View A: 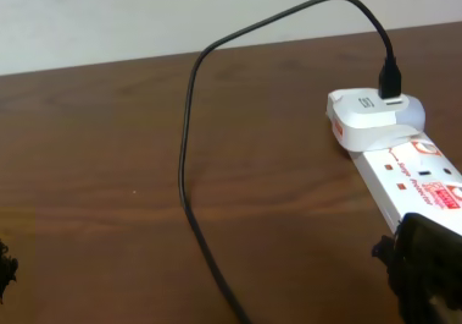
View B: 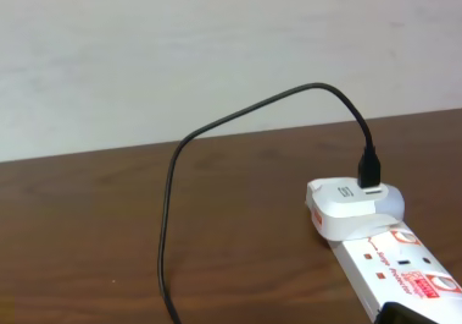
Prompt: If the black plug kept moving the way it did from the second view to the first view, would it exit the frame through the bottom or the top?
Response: The top.

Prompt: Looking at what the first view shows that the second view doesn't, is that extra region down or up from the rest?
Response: Down.

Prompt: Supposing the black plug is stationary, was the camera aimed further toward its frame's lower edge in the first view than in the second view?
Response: Yes.

